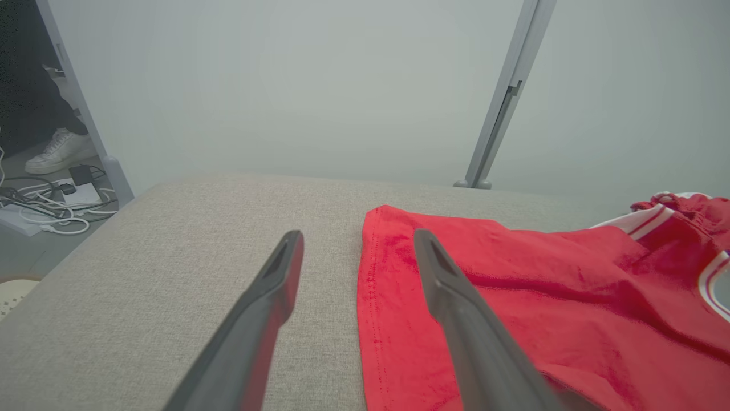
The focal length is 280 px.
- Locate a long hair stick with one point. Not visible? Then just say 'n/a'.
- n/a
- Measured from the camera, is the white shoe farther than pixel (x=368, y=44)? Not visible? Then just say 'n/a'.
- Yes
